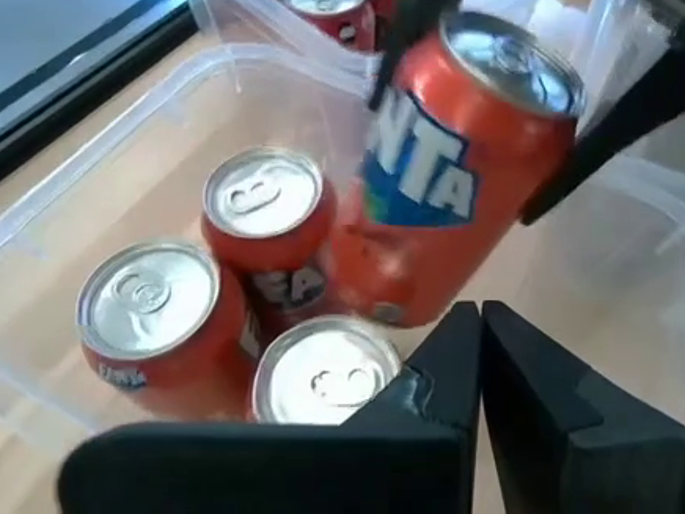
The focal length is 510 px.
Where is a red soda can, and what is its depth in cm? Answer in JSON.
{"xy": [470, 142], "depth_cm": 15.1}
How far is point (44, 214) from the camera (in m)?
0.224
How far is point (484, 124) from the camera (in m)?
0.148
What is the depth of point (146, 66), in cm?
47.5
